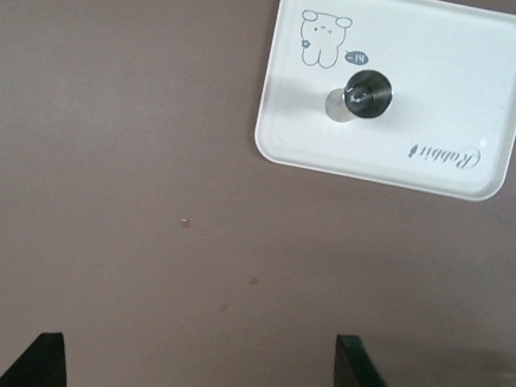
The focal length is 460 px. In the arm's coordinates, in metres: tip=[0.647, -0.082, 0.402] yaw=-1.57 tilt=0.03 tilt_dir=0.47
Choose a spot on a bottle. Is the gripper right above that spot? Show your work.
Bottle: pixel (365, 95)
Going straight down, the gripper lands at: (224, 218)
Gap right in the picture ≈ 0.139 m
Gap up in the picture ≈ 0.133 m
Picture right, in the arm's axes = (cos(yaw), sin(yaw)) = (cos(-1.57), sin(-1.57)) = (0.001, -1.000)
Picture up, in the arm's axes = (-sin(yaw), cos(yaw)) = (1.000, 0.001)
Move = gap right * picture right + gap up * picture up = 0.139 * (0.001, -1.000) + 0.133 * (1.000, 0.001) = (0.133, -0.139) m
Target = tip + move = (0.647, -0.082) + (0.133, -0.139) = (0.780, -0.221) m
Length of the move = sqrt(0.133^2 + (-0.139)^2) = 0.192 m
Lined up (within 0.02 m)? 0.192 >= 0.02, so no
